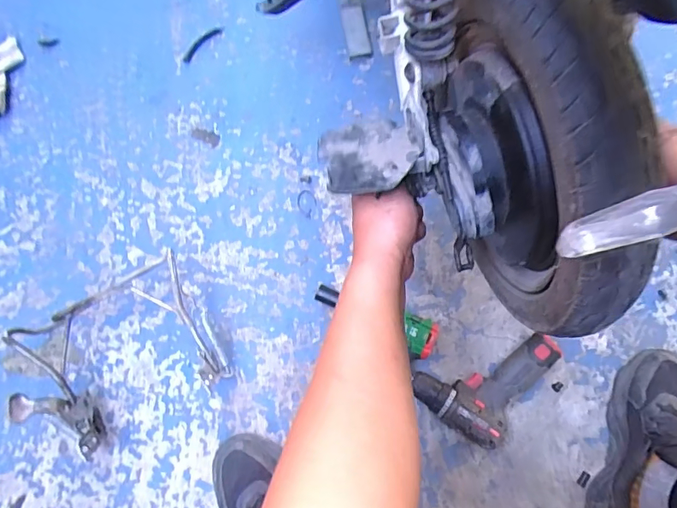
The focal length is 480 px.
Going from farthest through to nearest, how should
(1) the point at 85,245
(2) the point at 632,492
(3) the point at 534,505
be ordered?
(1) the point at 85,245 > (3) the point at 534,505 > (2) the point at 632,492

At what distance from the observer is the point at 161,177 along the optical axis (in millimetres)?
790

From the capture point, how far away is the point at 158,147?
799 millimetres

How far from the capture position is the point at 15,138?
31.42 inches

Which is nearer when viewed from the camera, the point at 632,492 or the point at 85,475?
the point at 632,492

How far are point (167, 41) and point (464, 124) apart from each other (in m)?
0.609

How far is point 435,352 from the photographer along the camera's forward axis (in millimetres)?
745

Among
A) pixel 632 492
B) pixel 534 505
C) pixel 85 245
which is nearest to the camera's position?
pixel 632 492

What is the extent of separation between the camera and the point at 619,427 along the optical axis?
699mm

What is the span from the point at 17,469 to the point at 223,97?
2.114ft

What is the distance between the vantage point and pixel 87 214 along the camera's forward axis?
0.784m

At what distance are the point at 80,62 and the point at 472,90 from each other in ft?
2.233

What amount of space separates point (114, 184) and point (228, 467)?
1.555 ft

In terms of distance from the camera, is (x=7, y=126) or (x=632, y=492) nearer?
(x=632, y=492)

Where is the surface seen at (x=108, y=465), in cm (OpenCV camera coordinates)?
(-34.0, 31.3, 72.5)

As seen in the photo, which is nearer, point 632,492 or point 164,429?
point 632,492

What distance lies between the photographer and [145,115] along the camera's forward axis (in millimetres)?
804

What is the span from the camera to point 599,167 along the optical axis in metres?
0.310

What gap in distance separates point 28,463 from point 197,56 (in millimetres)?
681

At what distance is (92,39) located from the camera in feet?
2.670

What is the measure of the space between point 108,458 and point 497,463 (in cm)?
58.0

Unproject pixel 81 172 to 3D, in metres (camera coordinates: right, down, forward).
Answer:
(-0.413, -0.131, 0.790)

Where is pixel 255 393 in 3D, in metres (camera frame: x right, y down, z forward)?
(-0.127, 0.214, 0.742)
